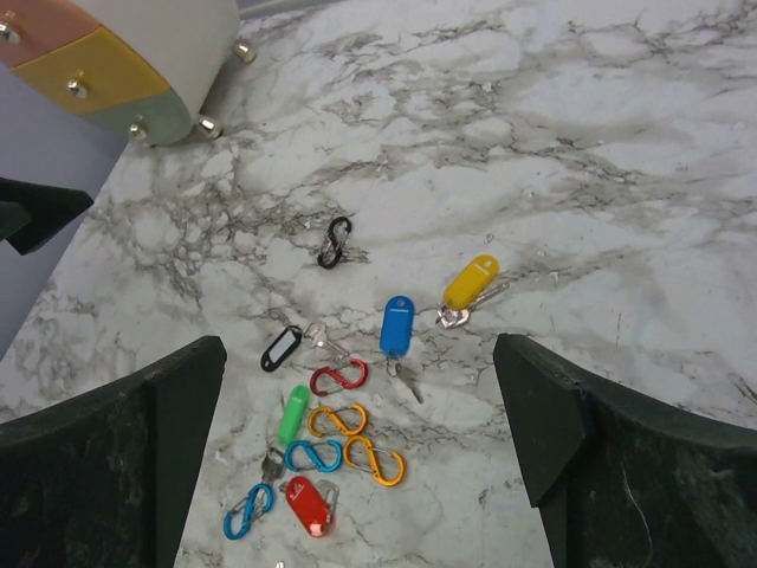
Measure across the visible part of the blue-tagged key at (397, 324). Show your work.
Real span ≈ 4.9 cm
Edge pixels: (392, 359), (402, 296)
Span in the image = √((402 - 392)² + (359 - 296)²) = 64 px
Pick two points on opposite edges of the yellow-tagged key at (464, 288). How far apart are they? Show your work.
Real span ≈ 4.9 cm
Edge pixels: (447, 307), (494, 258)
Span in the image = √((494 - 447)² + (307 - 258)²) = 68 px
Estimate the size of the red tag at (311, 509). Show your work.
Real span ≈ 4.7 cm
Edge pixels: (292, 480), (327, 533)
Span in the image = √((327 - 292)² + (533 - 480)²) = 64 px
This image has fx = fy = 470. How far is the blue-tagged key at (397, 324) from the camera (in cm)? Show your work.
Distance from the camera = focal length · real span / span in the image = 470 · 4.9 / 64 = 36.0 cm
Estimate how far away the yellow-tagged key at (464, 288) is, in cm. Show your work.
Distance from the camera = focal length · real span / span in the image = 470 · 4.9 / 68 = 33.9 cm
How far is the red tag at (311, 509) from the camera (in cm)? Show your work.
Distance from the camera = focal length · real span / span in the image = 470 · 4.7 / 64 = 34.5 cm
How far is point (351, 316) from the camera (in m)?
0.382
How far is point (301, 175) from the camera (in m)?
0.485
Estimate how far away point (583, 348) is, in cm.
28.5
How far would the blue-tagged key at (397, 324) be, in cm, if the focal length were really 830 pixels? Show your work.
Distance from the camera = focal length · real span / span in the image = 830 · 4.9 / 64 = 63.5 cm
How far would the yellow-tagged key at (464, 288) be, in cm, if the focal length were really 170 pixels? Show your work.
Distance from the camera = focal length · real span / span in the image = 170 · 4.9 / 68 = 12.3 cm
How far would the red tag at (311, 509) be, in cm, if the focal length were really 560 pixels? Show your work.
Distance from the camera = focal length · real span / span in the image = 560 · 4.7 / 64 = 41.1 cm
